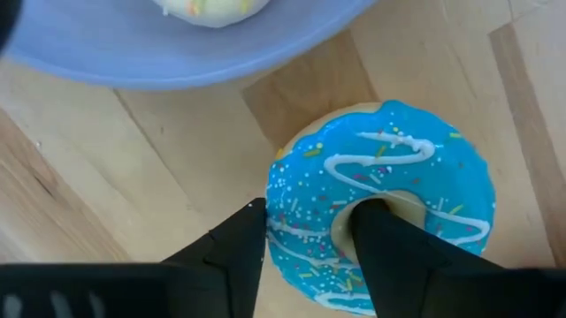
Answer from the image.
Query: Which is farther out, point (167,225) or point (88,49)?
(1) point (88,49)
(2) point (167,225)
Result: 2
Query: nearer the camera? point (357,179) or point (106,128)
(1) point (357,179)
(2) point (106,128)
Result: 1
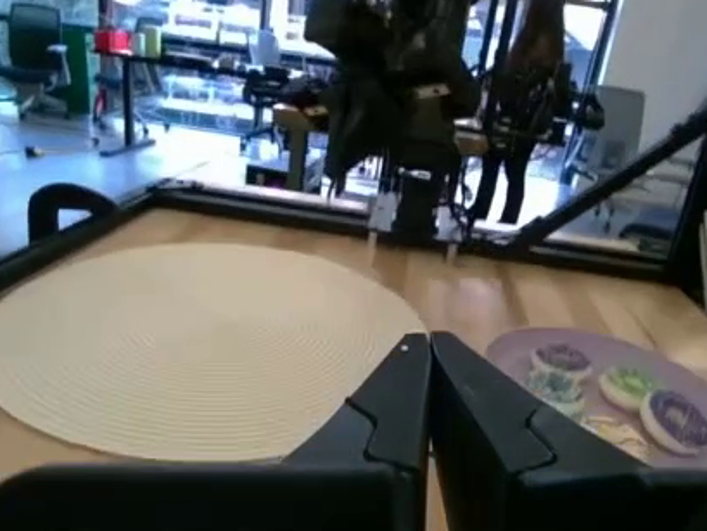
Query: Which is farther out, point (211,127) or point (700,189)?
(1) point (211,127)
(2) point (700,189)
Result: 1
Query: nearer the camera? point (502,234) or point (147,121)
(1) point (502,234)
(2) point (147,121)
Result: 1
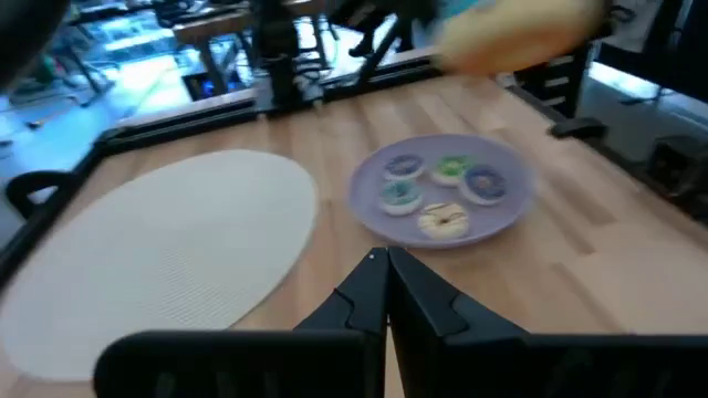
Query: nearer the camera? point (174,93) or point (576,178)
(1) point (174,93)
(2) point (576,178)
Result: 2
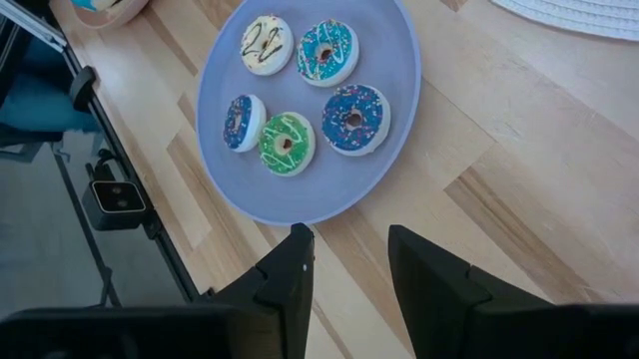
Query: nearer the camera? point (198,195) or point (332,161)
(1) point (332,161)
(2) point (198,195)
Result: 1
